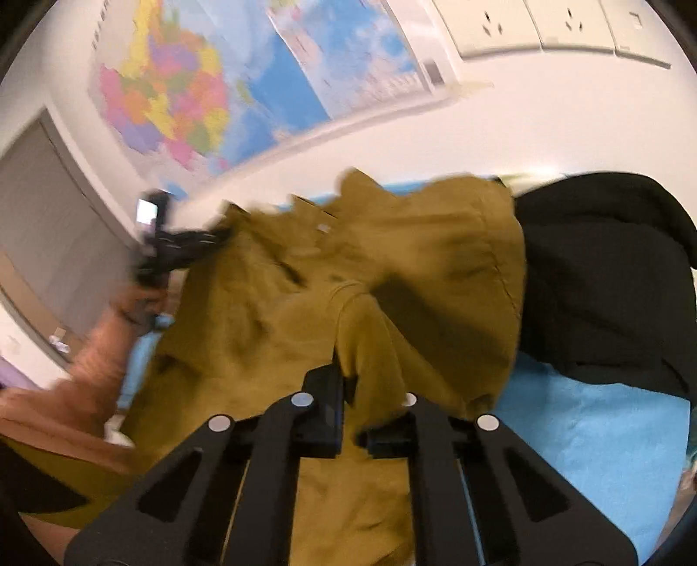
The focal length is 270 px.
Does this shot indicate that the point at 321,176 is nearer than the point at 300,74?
No

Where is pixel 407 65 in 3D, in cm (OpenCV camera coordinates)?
(6.4, -22.6, 20.4)

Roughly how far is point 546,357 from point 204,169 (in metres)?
0.66

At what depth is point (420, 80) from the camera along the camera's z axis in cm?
21.3

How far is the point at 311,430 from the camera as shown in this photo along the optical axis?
7.0 centimetres

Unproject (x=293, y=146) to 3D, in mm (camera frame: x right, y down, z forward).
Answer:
(-80, -206, 361)

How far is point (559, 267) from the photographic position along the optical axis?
0.16 m

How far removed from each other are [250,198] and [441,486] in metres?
0.57

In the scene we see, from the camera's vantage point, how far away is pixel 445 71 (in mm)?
192

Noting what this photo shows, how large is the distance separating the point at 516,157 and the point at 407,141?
0.13 m

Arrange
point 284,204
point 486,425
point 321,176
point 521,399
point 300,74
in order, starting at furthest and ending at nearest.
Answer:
point 284,204
point 321,176
point 300,74
point 521,399
point 486,425

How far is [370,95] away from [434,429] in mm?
318

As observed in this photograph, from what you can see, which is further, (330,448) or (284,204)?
(284,204)

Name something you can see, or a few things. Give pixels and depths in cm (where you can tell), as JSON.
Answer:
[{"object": "coloured map", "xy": [182, 95], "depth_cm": 33.2}, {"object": "grey door", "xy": [48, 226]}, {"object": "light blue cover", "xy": [588, 435]}, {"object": "black garment", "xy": [610, 278]}]

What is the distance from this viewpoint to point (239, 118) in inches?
13.67

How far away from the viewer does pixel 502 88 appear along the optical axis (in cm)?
17.7

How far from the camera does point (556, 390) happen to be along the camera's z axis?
5.31 inches

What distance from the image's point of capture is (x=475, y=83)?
0.615 feet
